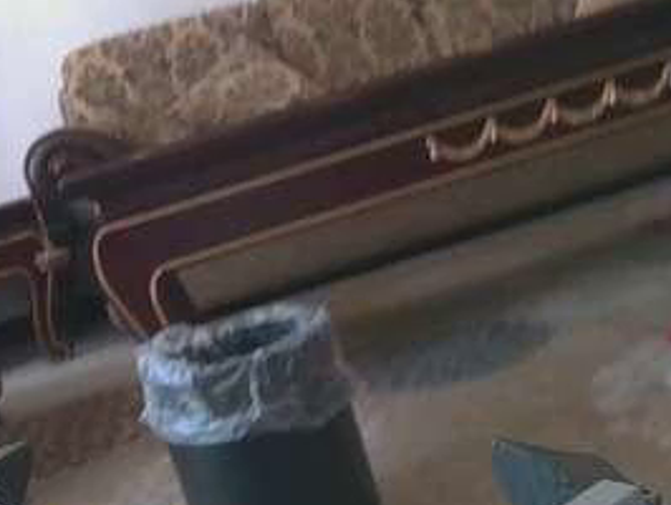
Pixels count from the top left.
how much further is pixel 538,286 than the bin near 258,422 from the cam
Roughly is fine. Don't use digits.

four feet

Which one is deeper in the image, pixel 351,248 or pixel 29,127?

pixel 29,127

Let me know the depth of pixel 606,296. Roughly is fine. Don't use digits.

six feet

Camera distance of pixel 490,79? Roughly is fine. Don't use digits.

six feet

